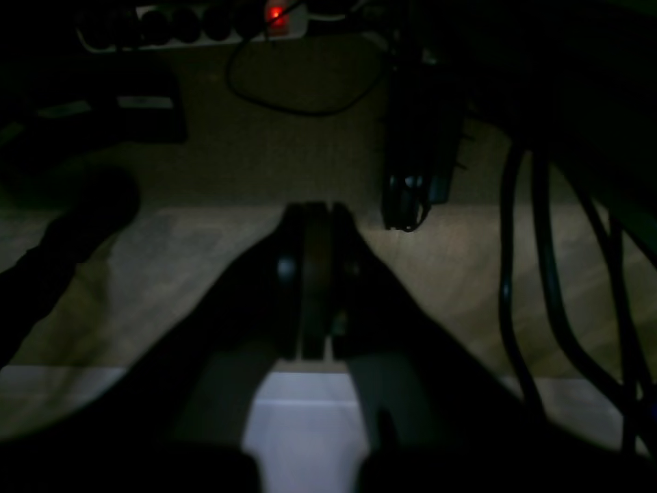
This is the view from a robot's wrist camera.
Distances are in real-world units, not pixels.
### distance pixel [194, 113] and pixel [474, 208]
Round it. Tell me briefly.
Approximately 59 centimetres.

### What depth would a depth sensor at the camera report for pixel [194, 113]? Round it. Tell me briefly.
67 centimetres, roughly.

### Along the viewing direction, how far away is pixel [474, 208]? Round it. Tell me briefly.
79 centimetres or so.

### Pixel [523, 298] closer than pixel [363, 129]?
no

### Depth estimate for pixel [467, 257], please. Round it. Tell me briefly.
About 87 centimetres.

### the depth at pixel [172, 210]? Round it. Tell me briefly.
80 centimetres or so.

